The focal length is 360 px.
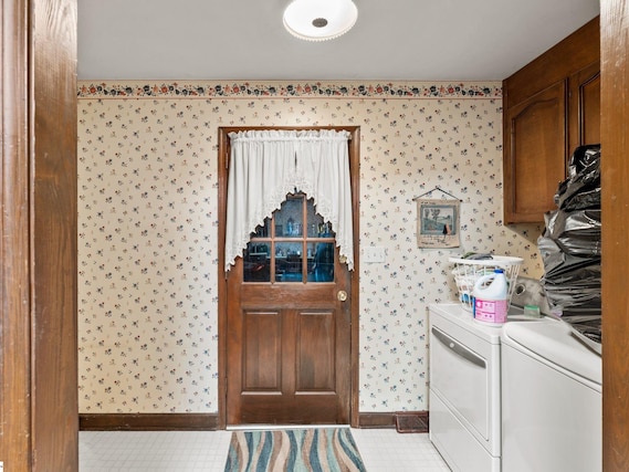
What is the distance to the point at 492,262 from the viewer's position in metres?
2.04

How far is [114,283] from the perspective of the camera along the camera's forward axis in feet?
8.28

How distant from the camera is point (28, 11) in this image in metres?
0.61

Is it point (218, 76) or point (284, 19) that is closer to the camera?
point (284, 19)

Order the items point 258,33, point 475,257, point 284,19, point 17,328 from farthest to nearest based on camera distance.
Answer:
1. point 475,257
2. point 258,33
3. point 284,19
4. point 17,328

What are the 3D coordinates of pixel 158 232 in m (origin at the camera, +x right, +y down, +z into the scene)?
(-1.08, -0.02, 2.51)

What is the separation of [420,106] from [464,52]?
1.50 ft

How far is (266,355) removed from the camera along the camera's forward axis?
2.55 meters

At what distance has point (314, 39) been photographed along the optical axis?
1638 millimetres

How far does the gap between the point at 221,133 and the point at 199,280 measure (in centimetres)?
104

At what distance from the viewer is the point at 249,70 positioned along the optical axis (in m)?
2.33

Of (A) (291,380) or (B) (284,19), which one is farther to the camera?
(A) (291,380)

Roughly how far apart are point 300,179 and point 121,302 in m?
1.52

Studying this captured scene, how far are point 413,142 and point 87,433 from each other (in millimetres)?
3038

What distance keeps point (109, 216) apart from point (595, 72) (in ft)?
9.80

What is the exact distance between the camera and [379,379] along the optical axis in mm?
2510

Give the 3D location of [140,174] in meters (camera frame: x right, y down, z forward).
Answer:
(-1.20, -0.43, 2.51)

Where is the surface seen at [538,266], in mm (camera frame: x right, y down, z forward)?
(1514, 208, 2351)

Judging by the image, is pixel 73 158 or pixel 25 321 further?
pixel 73 158

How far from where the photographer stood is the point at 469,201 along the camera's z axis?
252 centimetres

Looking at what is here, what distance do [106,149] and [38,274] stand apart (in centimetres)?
223

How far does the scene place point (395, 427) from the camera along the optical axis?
248 centimetres

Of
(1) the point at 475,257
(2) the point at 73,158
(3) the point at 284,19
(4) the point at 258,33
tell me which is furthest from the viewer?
(1) the point at 475,257
